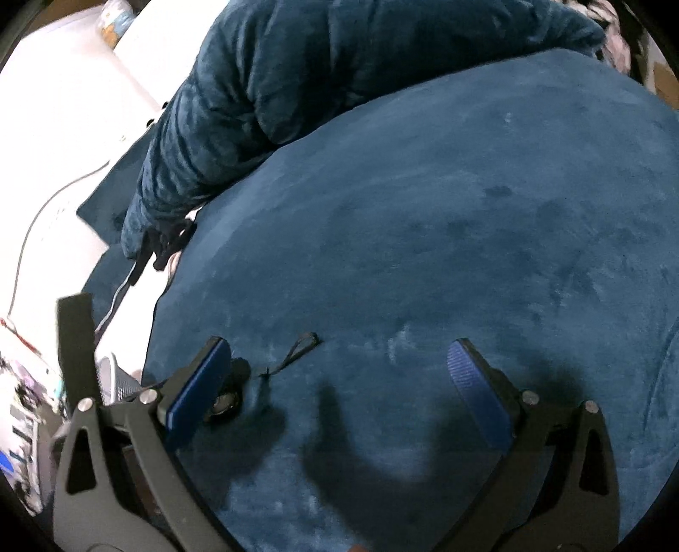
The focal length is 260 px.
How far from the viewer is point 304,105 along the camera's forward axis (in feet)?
1.55

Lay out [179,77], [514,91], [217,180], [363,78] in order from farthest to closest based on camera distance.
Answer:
[179,77] → [217,180] → [363,78] → [514,91]

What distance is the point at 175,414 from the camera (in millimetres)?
58

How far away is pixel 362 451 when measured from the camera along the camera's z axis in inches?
4.88

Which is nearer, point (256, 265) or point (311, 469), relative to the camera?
point (311, 469)

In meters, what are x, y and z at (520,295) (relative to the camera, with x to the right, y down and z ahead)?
(0.109, 0.014, 0.124)

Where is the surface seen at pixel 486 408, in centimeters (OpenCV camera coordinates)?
(5.2, 4.7, 6.9)

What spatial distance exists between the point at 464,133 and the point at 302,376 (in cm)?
30.1

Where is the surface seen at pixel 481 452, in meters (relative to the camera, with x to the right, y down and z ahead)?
(0.072, 0.090, 0.090)

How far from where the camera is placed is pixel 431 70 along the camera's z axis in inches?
14.73

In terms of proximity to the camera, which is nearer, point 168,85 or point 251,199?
point 251,199

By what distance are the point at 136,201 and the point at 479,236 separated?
970 mm

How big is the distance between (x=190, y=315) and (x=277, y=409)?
0.773ft

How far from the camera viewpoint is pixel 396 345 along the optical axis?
0.15 m

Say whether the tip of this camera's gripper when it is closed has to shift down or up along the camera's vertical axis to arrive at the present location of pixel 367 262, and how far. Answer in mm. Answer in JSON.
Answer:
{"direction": "up", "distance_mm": 44}

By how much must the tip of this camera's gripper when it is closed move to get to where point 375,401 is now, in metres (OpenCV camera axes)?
(0.023, 0.041, 0.011)

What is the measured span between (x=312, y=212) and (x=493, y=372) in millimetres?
267

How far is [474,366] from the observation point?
0.272 feet

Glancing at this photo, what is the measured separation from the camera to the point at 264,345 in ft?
0.72

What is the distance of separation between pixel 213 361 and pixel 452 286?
14.2 centimetres

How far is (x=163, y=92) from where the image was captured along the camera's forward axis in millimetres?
1199

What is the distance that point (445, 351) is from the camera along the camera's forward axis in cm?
13.5

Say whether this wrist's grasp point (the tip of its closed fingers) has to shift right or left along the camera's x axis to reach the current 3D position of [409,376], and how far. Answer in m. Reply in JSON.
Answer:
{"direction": "right", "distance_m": 0.042}

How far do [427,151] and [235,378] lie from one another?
12.09 inches

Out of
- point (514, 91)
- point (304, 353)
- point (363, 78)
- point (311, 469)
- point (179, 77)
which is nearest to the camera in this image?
point (311, 469)

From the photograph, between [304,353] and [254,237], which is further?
[254,237]

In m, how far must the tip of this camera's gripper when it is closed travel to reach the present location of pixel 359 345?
0.05
